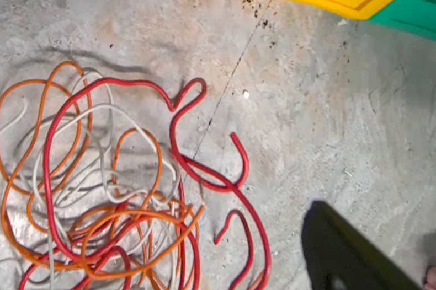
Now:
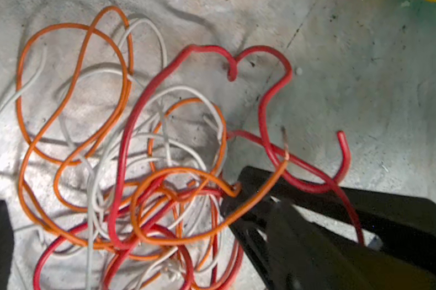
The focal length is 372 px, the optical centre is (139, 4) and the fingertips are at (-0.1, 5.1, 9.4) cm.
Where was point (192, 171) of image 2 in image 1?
[150, 193]
